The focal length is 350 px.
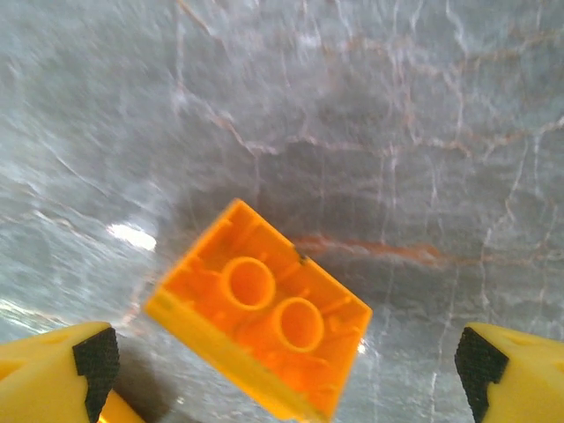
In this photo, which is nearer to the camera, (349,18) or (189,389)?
(349,18)

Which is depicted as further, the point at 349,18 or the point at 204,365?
the point at 204,365

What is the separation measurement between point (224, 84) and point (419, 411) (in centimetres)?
11.9

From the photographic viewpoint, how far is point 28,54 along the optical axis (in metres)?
0.101

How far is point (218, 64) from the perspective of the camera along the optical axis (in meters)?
0.095

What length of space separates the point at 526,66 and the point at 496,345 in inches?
2.73

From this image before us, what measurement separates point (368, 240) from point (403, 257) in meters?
0.011

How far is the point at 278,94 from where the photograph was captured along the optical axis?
95mm

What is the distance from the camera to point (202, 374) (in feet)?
0.388

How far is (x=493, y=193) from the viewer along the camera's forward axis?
0.095 meters

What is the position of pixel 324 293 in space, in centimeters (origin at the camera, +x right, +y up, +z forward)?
(1.0, -2.3, 9.2)

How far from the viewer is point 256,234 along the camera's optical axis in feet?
0.296

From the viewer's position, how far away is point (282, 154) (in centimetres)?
9.9

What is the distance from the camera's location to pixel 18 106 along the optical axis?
0.104 m

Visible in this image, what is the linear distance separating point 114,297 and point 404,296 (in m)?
0.095

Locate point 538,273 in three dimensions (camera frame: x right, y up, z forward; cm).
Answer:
(7.3, -1.9, 9.8)

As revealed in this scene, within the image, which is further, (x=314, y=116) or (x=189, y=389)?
(x=189, y=389)

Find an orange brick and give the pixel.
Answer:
[260,322]
